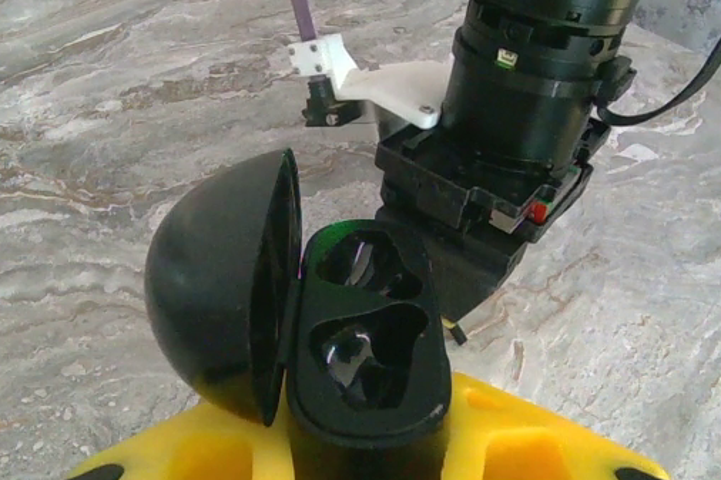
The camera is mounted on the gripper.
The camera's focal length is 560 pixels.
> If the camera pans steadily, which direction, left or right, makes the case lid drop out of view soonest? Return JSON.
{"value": "right"}
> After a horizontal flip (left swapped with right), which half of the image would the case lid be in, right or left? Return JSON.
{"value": "right"}
